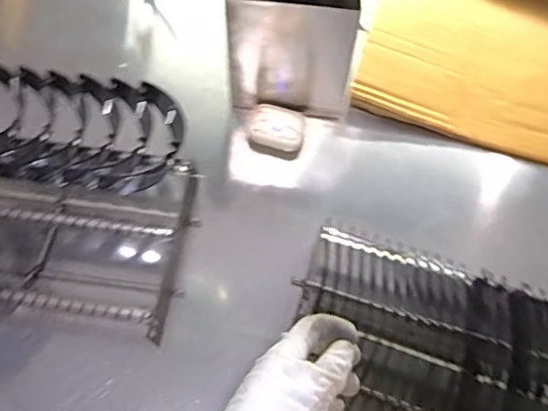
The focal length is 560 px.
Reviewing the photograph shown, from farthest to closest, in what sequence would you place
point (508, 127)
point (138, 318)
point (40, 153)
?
point (508, 127) > point (40, 153) > point (138, 318)

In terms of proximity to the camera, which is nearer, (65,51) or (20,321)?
(20,321)

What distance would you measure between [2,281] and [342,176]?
423mm

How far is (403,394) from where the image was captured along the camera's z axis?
0.69 metres

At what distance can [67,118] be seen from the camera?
2.126ft

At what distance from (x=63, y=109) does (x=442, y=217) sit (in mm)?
503

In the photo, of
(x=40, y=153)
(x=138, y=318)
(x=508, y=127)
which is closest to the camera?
(x=138, y=318)

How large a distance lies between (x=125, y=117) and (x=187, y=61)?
30.7 cm

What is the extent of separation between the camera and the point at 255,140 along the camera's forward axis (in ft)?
2.34

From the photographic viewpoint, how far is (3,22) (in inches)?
38.52

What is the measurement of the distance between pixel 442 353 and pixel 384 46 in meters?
0.40

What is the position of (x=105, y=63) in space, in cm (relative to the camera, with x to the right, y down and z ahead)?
(-26.5, -22.4, 85.7)

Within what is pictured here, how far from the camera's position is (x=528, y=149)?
0.74 m

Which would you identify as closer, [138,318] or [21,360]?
[138,318]

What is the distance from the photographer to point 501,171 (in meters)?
0.75

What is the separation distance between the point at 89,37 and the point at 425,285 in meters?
0.60

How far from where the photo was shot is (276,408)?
36.5cm

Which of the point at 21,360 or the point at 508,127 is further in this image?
the point at 508,127

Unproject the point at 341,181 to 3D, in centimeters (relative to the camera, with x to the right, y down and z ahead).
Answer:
(8.8, -3.3, 73.4)

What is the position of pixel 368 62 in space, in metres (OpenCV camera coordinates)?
(0.127, -0.194, 0.738)

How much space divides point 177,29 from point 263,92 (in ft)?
0.91

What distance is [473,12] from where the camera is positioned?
2.614 feet

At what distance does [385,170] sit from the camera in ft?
2.45
